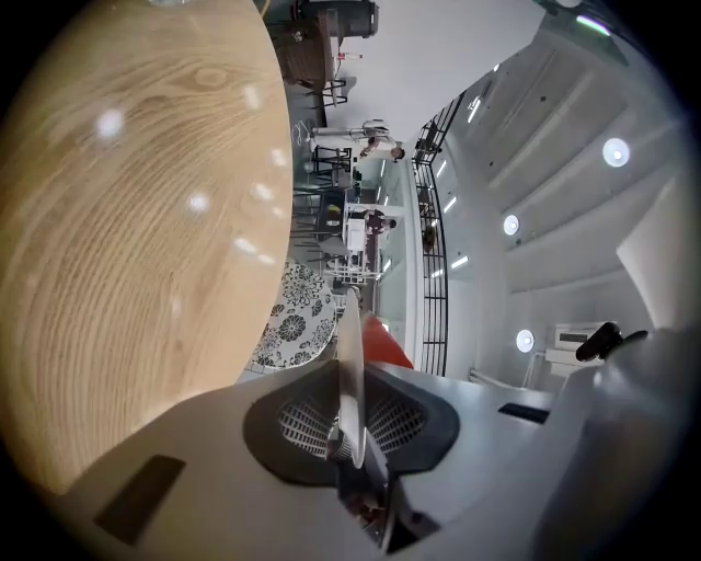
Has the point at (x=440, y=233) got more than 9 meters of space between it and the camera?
No
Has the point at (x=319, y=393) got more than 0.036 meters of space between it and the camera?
Yes
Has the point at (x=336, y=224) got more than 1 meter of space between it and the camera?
Yes
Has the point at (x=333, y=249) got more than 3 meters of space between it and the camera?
No
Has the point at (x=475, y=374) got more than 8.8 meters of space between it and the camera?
No
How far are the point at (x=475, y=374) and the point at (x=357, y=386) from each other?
5.61 meters
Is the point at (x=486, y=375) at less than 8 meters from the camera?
Yes
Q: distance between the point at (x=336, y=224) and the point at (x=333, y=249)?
0.32 meters
